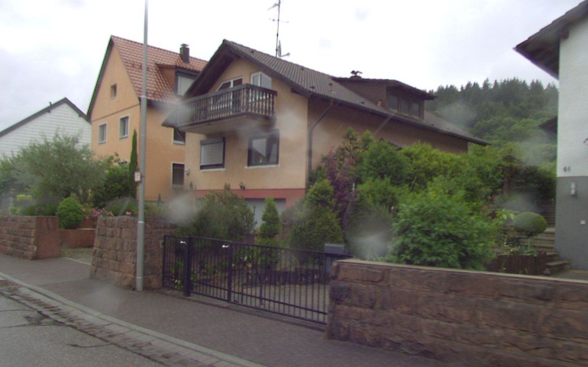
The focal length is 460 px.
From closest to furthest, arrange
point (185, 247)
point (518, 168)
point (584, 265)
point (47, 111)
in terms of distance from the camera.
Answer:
point (185, 247), point (584, 265), point (518, 168), point (47, 111)

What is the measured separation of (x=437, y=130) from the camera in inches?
879

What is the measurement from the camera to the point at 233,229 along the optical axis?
11.3 metres

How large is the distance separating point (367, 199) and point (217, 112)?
33.4 feet

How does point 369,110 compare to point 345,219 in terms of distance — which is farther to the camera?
point 369,110

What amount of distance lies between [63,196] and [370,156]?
42.5 ft

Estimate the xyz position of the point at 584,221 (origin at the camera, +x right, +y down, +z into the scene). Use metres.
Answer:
(7.44, 0.94, 11.85)

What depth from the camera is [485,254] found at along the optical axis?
221 inches

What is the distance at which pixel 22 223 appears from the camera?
16193 millimetres

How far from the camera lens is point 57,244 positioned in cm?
1527

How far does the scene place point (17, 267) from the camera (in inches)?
513

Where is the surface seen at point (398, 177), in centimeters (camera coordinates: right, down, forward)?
(330, -20, 1464)

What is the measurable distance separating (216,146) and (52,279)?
11514 millimetres

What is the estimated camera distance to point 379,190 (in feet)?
42.2

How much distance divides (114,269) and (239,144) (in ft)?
35.8

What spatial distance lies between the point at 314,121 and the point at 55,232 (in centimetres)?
973

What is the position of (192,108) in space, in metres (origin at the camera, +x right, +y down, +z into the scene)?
(-4.40, -3.18, 20.17)

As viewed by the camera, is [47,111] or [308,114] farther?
[47,111]

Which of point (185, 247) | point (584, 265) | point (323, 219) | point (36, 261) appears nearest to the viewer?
point (185, 247)

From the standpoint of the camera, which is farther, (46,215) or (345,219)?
(46,215)

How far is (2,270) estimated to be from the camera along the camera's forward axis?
12639 mm

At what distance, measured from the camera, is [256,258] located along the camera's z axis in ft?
36.5

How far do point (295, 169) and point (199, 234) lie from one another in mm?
7797
